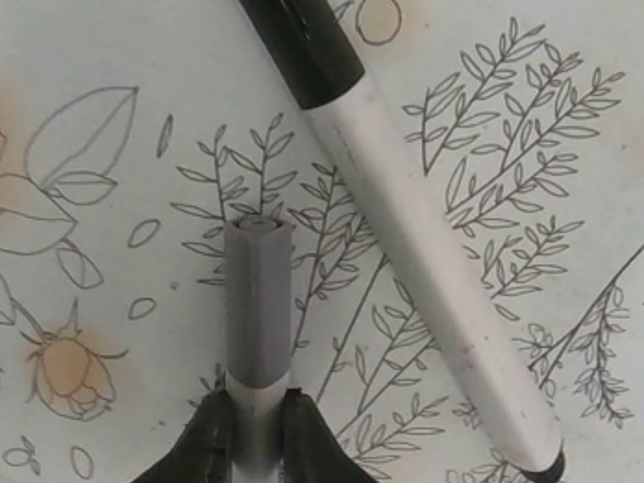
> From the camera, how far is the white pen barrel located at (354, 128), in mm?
roughly 125 millimeters
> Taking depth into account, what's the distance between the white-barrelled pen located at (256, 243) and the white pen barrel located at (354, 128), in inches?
roughly 1.0 inches
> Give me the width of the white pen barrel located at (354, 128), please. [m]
roughly 0.013 meters
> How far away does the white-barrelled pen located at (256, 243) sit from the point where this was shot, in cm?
roughly 12.8 centimeters
